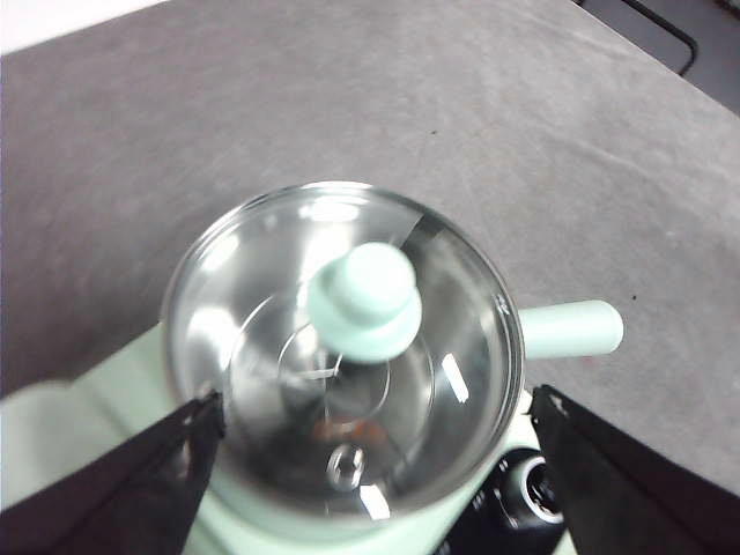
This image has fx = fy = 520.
To be level with the lid near x=335, y=311, the gripper must still advance 3 in.
To bring the tool in line with the lid near x=335, y=311, nudge it left.
